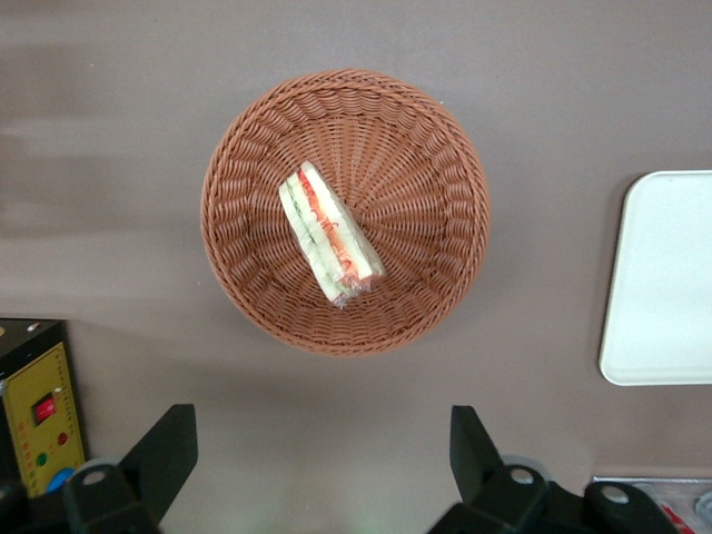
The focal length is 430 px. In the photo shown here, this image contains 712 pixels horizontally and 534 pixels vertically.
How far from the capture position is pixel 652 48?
0.440m

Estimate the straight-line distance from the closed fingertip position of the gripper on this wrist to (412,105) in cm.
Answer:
32.0

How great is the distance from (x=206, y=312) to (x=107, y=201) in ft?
0.548

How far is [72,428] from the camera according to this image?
0.543 meters

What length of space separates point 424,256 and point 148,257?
32.2cm

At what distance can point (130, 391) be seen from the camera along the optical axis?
0.558 metres

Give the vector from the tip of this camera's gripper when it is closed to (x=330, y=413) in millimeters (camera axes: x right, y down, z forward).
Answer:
(-25, 132, 404)

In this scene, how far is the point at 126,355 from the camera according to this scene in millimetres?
543

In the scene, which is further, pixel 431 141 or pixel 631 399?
pixel 631 399

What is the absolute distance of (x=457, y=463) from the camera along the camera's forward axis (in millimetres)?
134

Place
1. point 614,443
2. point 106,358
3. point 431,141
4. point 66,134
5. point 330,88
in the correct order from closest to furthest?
point 330,88 → point 431,141 → point 66,134 → point 106,358 → point 614,443

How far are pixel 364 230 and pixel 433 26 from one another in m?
0.219

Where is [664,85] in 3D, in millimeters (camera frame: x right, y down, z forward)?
(321, -197, 450)

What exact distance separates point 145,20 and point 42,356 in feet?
1.254

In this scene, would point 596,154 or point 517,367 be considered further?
point 517,367

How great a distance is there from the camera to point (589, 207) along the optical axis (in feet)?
1.599

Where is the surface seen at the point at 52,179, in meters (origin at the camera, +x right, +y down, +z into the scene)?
(-0.343, -0.104, 0.480)

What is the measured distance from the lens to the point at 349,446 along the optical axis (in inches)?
22.93

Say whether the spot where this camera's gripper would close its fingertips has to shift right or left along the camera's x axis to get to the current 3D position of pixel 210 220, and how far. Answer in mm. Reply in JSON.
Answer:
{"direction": "left", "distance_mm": 138}

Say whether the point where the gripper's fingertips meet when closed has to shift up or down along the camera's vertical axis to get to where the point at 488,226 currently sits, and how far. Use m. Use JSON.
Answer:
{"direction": "up", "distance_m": 0.099}

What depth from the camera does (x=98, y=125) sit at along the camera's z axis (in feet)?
1.518

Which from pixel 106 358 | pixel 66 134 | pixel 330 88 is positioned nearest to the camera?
pixel 330 88

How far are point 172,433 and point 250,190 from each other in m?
0.373

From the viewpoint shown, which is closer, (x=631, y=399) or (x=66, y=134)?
(x=66, y=134)

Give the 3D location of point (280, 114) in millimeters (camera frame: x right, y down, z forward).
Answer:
(-77, -156, 423)

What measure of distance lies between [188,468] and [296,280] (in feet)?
1.198

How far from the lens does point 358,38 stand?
438 mm
